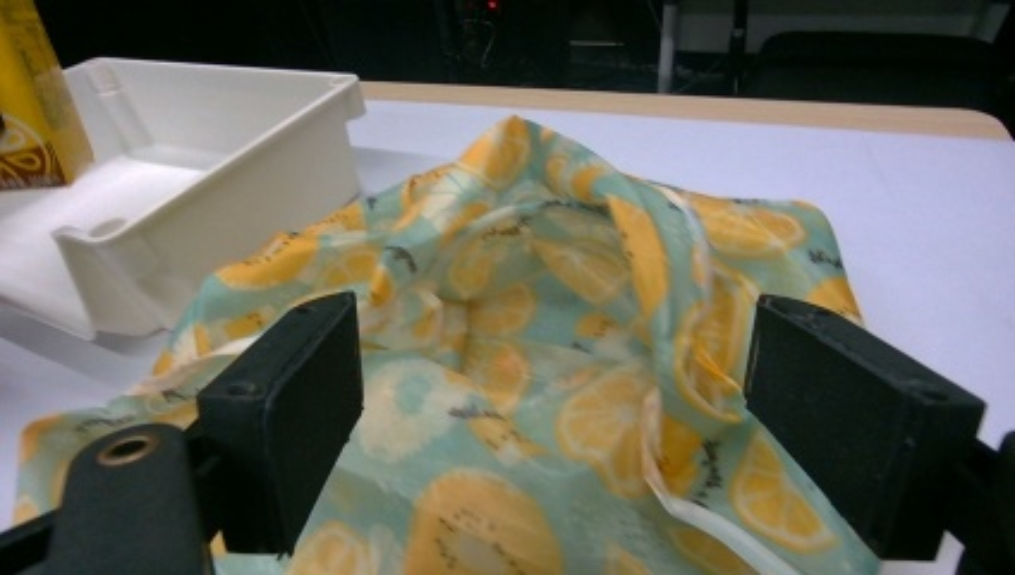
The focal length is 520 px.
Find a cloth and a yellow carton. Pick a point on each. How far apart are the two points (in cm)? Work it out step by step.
Cloth: pixel (561, 449), depth ≈ 16.1 cm
Yellow carton: pixel (44, 137), depth ≈ 23.9 cm
Difference in the image plane ≈ 26.0 cm
Depth difference = 23.9 − 16.1 = 7.8 cm
Straight-line distance = √(difference in the image plane² + depth difference²) = √(26.0² + 7.8²) = 27.1 cm
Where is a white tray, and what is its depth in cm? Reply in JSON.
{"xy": [223, 166], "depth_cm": 26.8}
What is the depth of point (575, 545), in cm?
14.1
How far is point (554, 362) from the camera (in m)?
0.243
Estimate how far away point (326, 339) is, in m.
0.084
